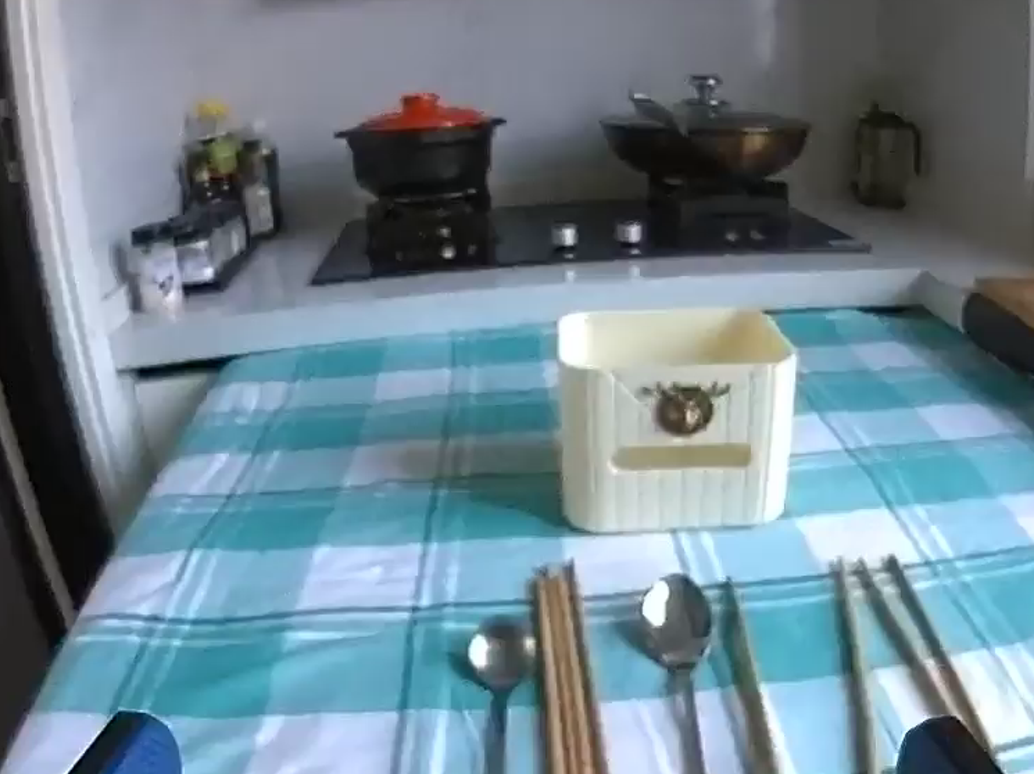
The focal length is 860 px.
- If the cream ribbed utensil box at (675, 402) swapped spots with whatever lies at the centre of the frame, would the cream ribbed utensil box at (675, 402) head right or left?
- left
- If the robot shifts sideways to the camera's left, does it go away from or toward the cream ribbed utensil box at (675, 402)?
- away from
